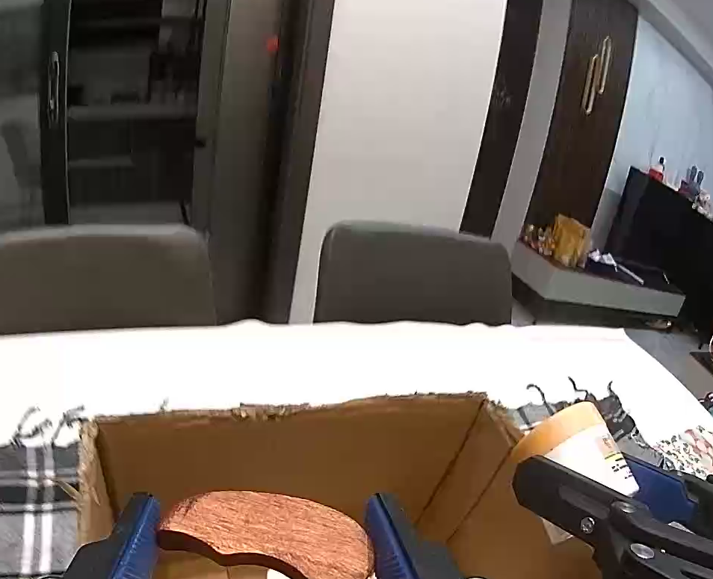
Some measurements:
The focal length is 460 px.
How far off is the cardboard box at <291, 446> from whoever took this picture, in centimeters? 23.2
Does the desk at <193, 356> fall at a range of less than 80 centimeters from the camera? yes
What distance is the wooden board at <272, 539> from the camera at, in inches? 3.8
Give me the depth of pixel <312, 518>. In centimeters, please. 10.3
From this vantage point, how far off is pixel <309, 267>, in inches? 59.9
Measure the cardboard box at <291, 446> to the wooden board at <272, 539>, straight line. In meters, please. 0.139
